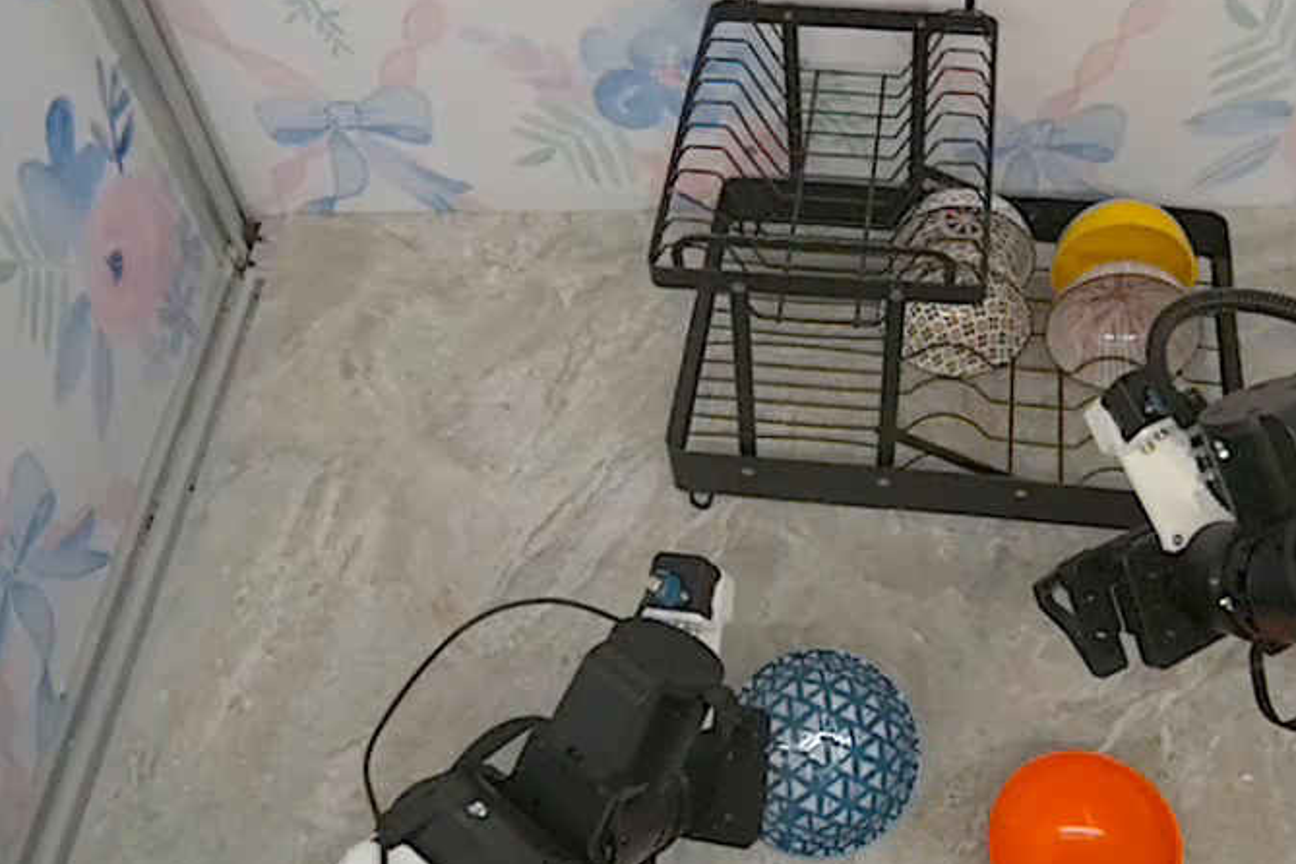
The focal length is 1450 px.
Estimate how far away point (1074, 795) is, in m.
0.859
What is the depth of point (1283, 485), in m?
0.647
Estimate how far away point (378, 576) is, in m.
1.016
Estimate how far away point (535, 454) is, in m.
1.080
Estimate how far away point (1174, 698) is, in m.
0.961
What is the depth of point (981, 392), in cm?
109.9
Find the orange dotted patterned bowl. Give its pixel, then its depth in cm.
(988, 332), 112.2 cm
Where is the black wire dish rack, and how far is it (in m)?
(866, 324), 0.903 m
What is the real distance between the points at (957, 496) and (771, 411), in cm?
18.5
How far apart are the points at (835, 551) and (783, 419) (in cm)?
12.6
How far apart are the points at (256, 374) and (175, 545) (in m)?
0.151
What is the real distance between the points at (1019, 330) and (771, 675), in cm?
37.1
